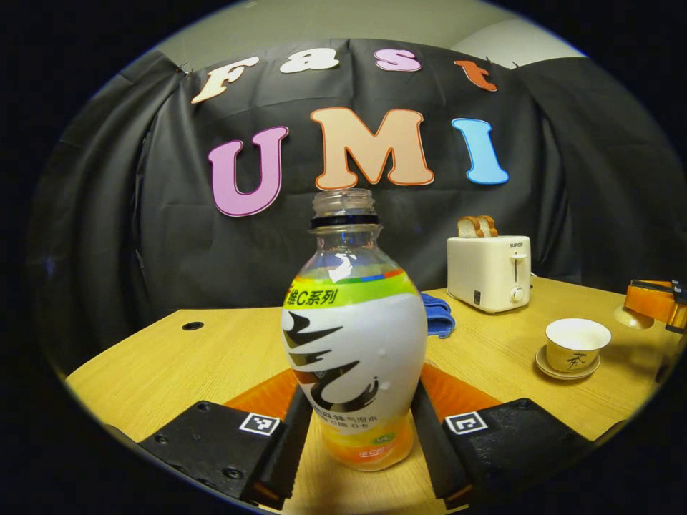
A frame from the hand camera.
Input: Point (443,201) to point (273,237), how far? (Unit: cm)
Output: 55 centimetres
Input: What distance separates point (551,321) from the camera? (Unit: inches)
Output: 11 inches
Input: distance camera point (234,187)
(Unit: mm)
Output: 656 millimetres
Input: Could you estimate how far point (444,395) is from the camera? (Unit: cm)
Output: 9 centimetres
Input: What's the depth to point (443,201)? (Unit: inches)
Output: 26 inches
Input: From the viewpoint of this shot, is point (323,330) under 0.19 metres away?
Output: yes
